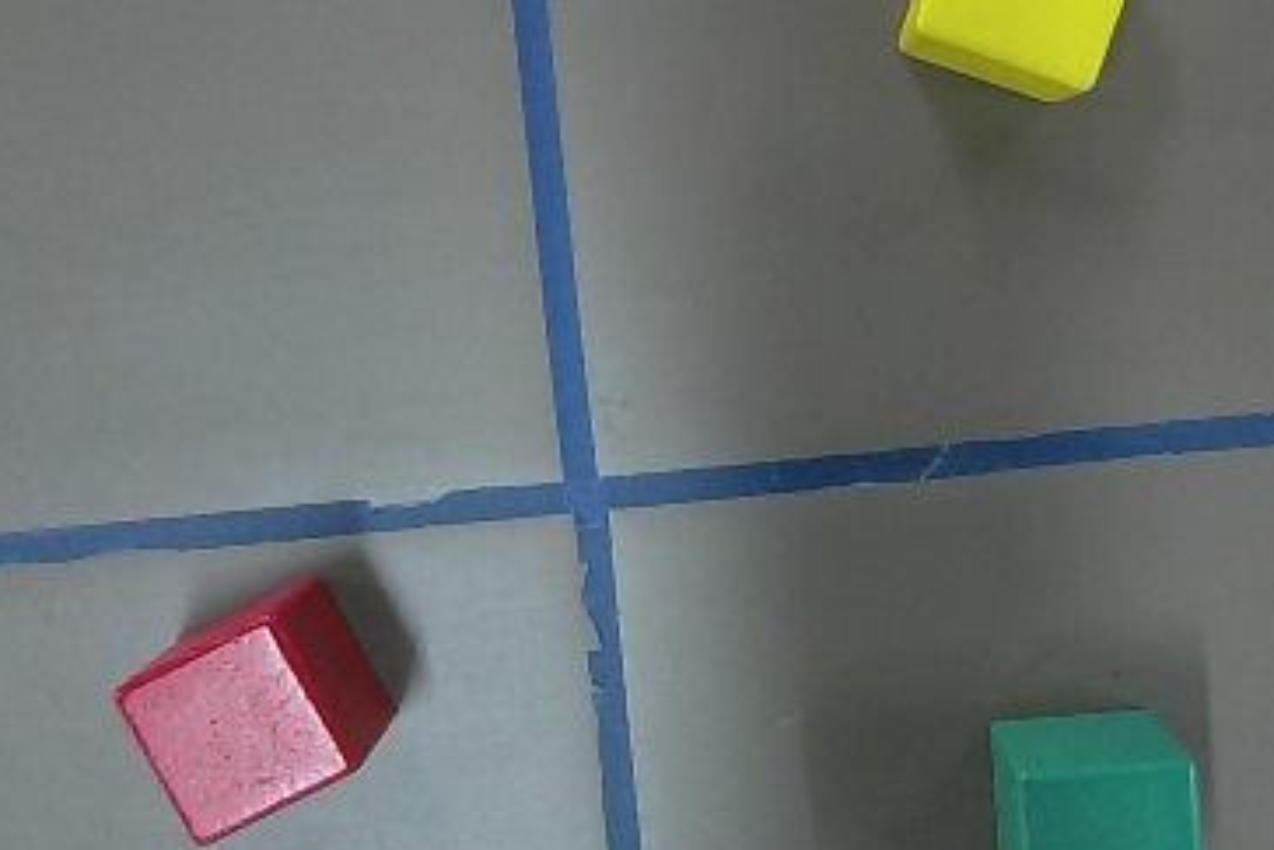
Tell me the distance between the camera and the red block at pixel 264,708. (in cm) Roughly is fine. Number only.
43

width of the red block at pixel 264,708 (cm)? Roughly is fine. Number only.
6

